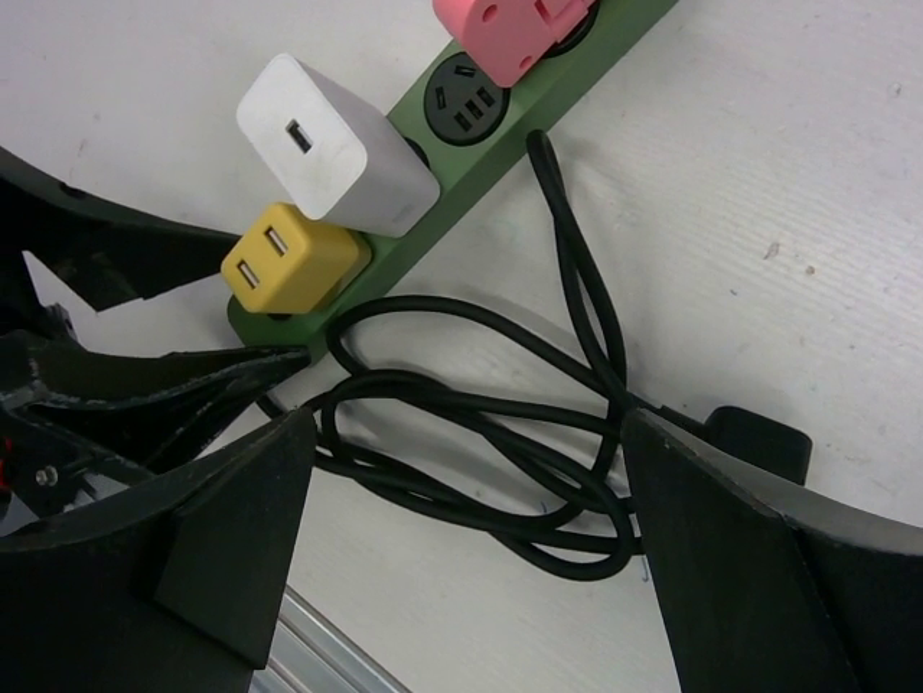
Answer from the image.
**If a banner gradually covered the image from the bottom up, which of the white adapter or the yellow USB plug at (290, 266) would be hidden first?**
the yellow USB plug

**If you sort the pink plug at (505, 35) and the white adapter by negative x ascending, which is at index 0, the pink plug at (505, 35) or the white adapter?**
the pink plug

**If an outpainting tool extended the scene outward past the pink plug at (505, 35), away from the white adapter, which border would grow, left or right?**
right

